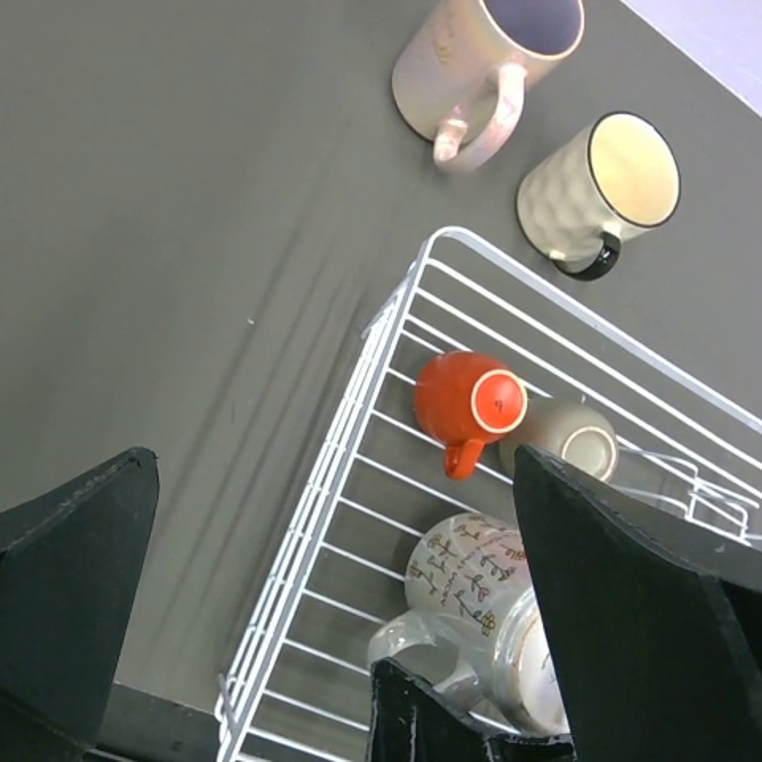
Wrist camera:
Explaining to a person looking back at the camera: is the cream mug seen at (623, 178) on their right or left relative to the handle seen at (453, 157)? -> left
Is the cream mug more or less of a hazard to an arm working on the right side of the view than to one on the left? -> more
